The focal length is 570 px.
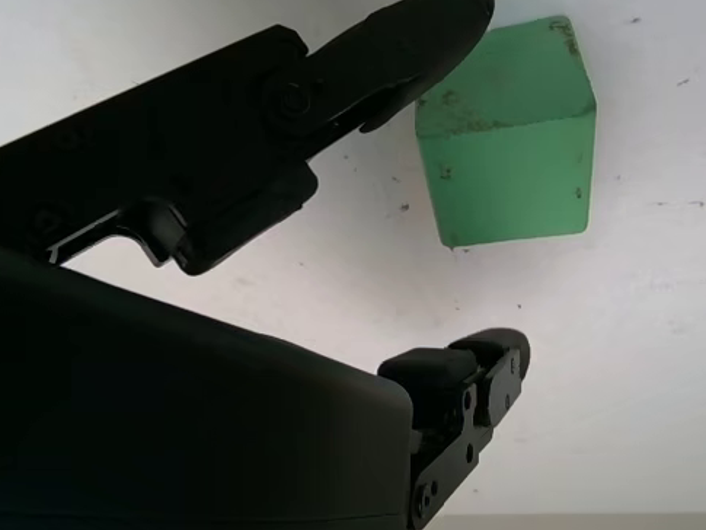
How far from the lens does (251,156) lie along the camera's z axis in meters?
0.087

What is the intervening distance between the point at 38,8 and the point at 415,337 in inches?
9.28

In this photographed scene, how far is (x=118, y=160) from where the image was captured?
0.076 meters

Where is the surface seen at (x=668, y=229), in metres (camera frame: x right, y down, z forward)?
(0.137, -0.015, 0.244)

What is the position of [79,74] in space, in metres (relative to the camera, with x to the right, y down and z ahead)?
(-0.095, -0.066, 0.198)

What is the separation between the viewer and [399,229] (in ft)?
0.835

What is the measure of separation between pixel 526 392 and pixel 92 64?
313mm

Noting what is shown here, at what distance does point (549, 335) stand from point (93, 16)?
0.267m

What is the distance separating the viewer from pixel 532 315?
0.305 m

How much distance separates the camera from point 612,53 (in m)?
0.178

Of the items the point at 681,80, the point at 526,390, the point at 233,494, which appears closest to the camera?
the point at 233,494

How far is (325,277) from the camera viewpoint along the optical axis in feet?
0.945

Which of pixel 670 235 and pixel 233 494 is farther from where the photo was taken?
pixel 670 235

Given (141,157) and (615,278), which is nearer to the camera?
(141,157)

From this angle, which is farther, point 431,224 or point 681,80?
point 431,224

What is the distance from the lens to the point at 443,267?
0.275 metres

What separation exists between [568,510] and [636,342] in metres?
0.359

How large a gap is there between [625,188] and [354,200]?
0.359 ft

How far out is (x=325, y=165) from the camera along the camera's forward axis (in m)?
0.227

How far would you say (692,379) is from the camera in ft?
1.167

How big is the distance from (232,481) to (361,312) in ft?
0.808

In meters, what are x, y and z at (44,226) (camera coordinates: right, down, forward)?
(-0.038, -0.005, 0.071)

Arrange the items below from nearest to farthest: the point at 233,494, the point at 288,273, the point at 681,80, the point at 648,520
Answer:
1. the point at 233,494
2. the point at 681,80
3. the point at 288,273
4. the point at 648,520
